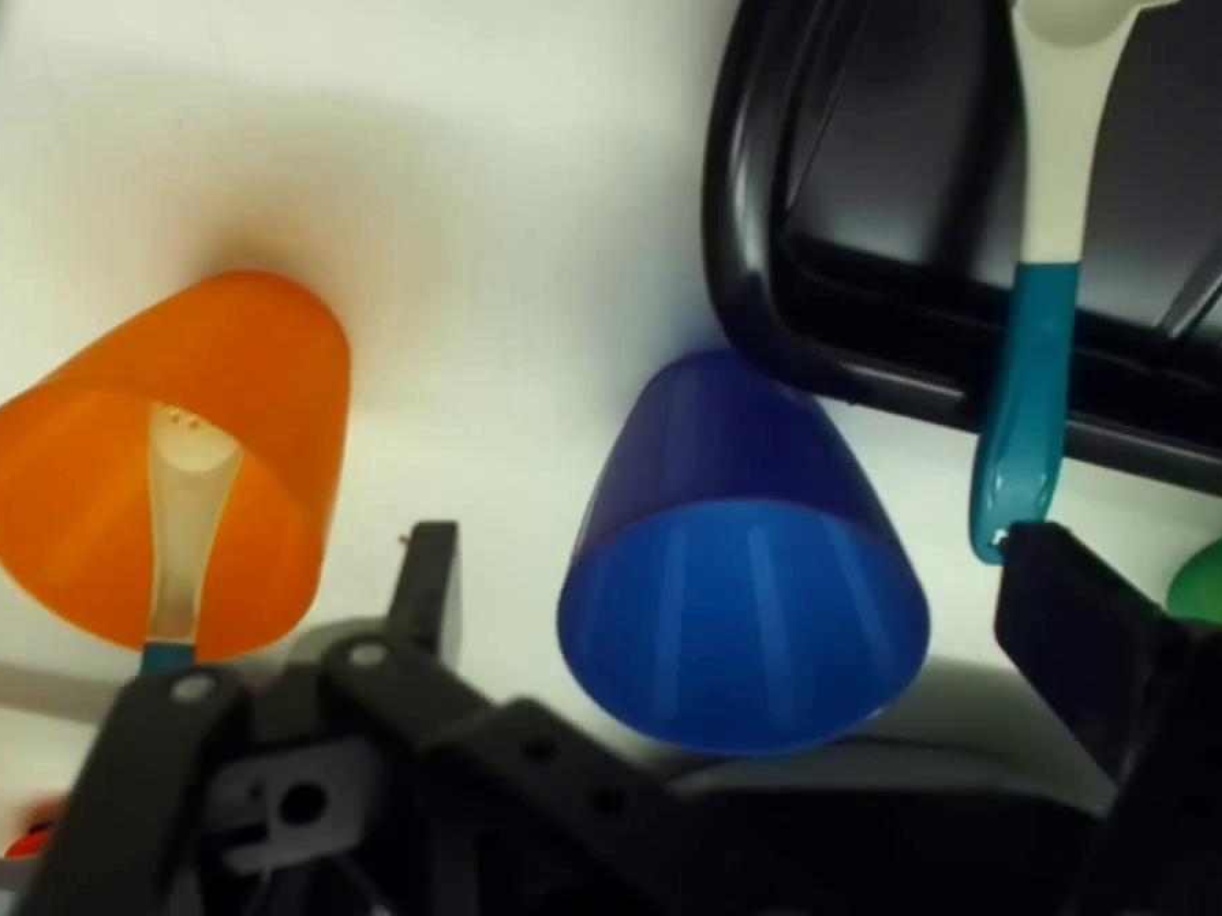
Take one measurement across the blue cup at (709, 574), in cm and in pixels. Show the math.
Physical span ≈ 7.7 cm
Edge pixels: (563, 657), (870, 484)
Span in the image = √((870 - 563)² + (657 - 484)²) = 352 px
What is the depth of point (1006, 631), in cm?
15.7
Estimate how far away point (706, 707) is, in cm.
23.9
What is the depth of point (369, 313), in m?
0.27
